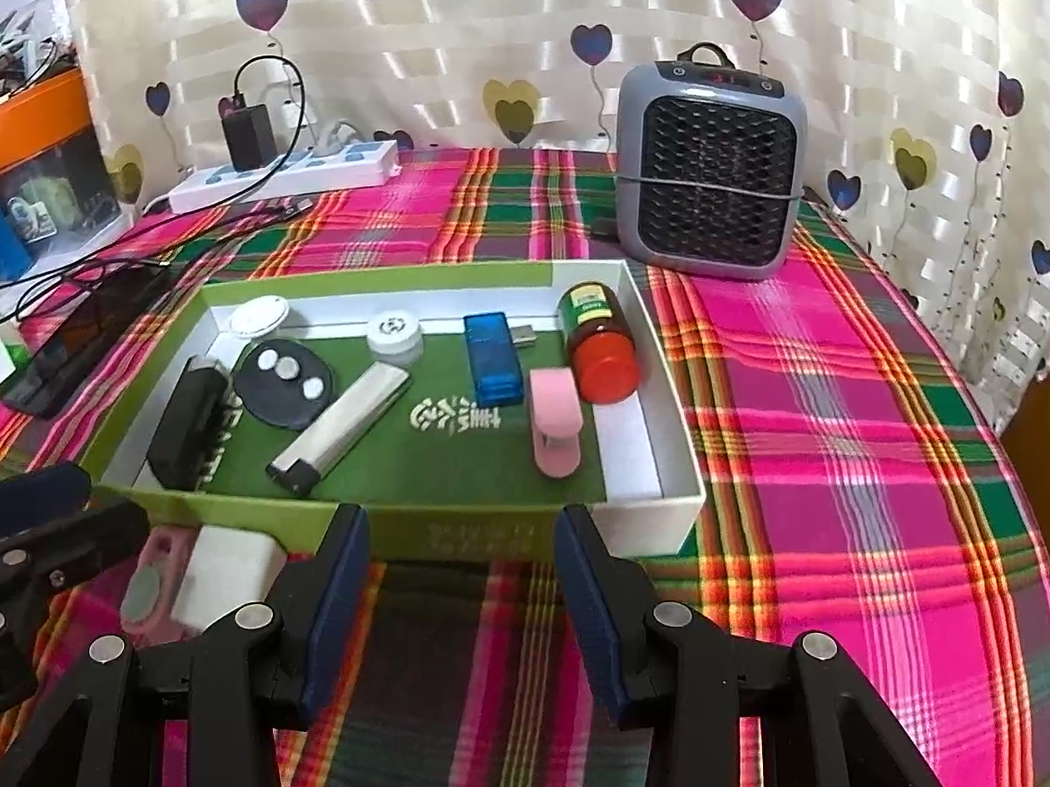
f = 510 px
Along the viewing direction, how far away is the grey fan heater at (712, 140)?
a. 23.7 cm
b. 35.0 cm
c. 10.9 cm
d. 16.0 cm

a.

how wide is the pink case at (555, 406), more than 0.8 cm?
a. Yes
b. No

a.

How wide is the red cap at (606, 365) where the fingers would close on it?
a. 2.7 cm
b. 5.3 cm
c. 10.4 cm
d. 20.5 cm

a.

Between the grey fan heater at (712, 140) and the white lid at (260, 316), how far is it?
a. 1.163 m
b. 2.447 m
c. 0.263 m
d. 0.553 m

c.

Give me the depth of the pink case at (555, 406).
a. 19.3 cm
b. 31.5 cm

a.

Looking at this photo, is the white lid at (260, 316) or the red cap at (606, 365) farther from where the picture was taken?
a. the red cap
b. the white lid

b.

